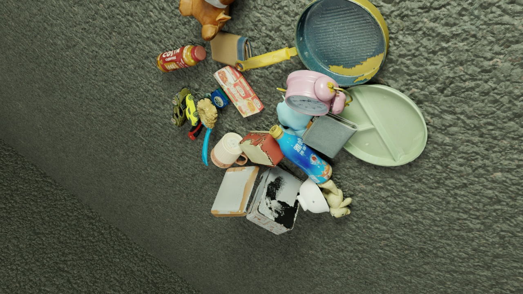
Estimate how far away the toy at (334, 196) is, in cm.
109.3
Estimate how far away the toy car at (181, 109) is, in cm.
121.2
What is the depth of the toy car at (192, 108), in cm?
115.1
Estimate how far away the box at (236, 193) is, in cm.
115.6
